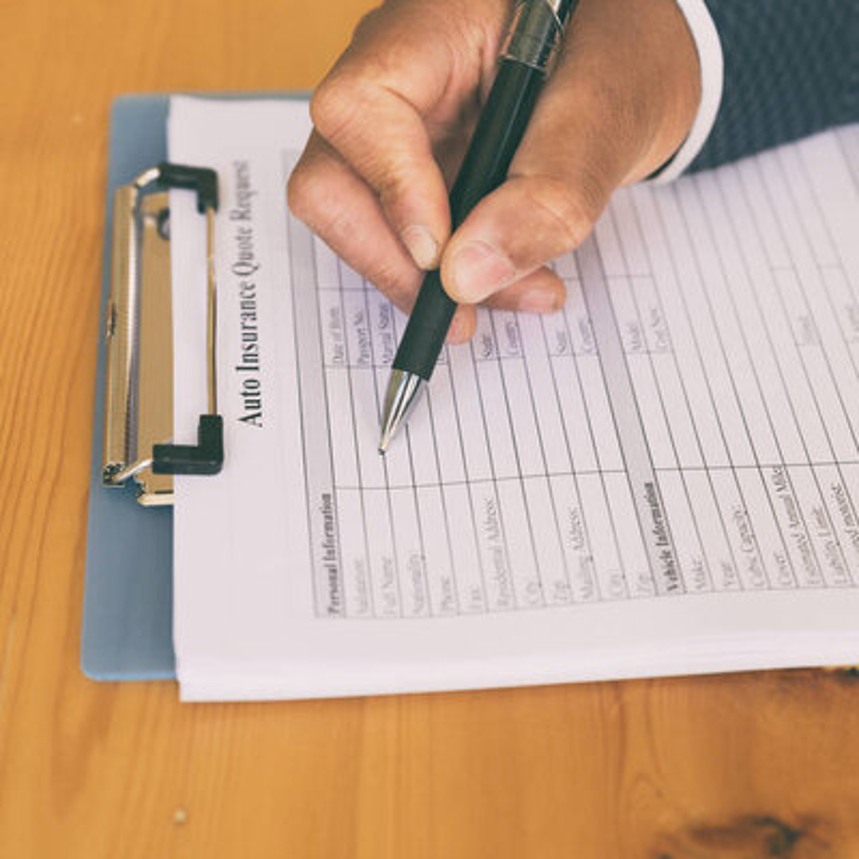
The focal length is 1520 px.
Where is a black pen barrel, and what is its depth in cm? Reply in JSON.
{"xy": [464, 198], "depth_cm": 50.2}
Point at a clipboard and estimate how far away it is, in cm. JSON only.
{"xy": [138, 404], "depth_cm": 49.9}
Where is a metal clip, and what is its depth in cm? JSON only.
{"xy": [153, 340], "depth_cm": 51.5}
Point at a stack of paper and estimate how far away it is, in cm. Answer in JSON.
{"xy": [634, 424], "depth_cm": 50.4}
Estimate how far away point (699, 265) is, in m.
0.56
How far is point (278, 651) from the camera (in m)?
0.45
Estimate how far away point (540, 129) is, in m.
0.51
